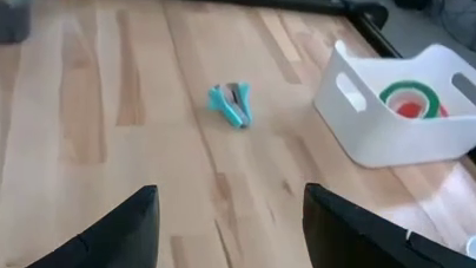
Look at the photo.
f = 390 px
Which direction, right or left, would a robot push the teal staple remover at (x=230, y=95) to get it to the green tape roll? right
Does the teal staple remover have a width above 9.8 cm? Reply YES or NO. NO
